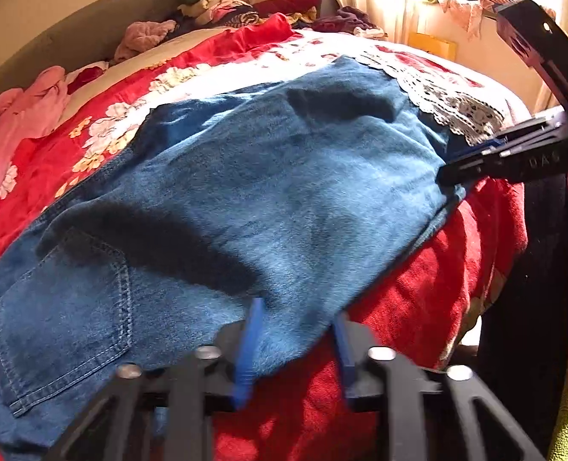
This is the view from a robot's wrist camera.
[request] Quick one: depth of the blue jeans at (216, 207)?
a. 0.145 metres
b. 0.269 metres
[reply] a. 0.145 metres
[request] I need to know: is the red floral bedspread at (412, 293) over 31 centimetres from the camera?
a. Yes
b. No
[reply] b. No
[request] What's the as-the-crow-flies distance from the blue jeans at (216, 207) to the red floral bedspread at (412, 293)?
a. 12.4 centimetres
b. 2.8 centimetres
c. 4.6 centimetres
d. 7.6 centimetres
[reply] a. 12.4 centimetres
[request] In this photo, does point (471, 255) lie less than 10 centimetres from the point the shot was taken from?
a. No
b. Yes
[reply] a. No
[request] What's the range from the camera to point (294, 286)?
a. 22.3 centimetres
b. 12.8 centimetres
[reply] b. 12.8 centimetres
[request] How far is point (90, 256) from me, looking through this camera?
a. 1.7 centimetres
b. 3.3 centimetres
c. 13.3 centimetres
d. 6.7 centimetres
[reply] c. 13.3 centimetres
